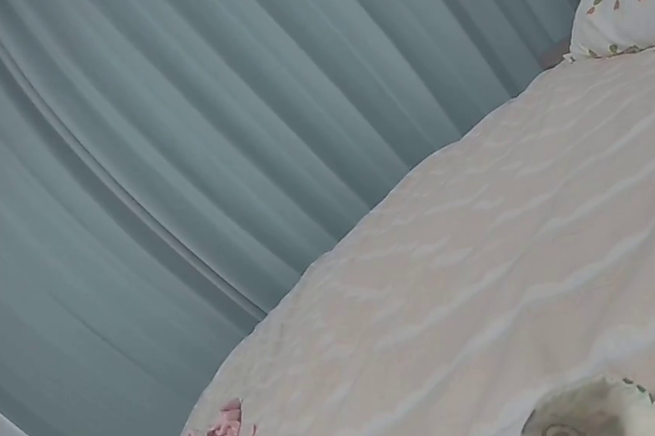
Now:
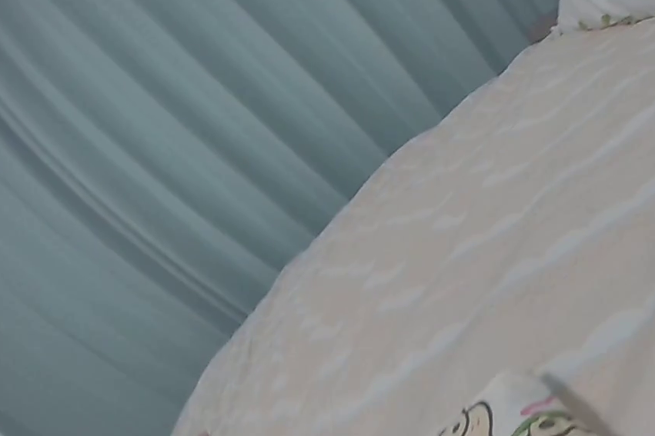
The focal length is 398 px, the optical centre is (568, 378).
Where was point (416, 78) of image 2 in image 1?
[438, 96]
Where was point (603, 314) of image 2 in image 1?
[616, 238]
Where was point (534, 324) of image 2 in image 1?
[566, 251]
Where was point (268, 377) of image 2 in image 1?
[309, 341]
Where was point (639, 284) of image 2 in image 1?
[639, 219]
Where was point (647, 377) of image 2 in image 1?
[645, 262]
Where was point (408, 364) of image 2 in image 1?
[462, 294]
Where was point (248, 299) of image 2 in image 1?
[268, 297]
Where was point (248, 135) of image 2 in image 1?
[279, 141]
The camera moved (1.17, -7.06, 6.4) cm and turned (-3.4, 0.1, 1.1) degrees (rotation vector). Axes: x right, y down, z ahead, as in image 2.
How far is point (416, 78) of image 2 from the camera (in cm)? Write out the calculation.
Same point in image 1: (438, 96)
Lens distortion: too large to triangulate
Depth by eye: about 93.1 cm
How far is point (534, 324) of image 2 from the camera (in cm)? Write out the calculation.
Same point in image 1: (566, 251)
Lens distortion: small
Corrected for the turn = (566, 251) rotated by (3.4, -0.1, -1.1) degrees = (563, 225)
Shift in y = 225 - 324 = -99 px
Pixels from centre = 225 - 378 = -153 px
Depth = (focal length * move down - pixels from centre * move ahead) / shift = (398 * (-7.06) - (-153) * 6.4) / (-99) = (-2809.88 - (-979.2)) / (-99) = -1830.68 / (-99) = 18.5 cm
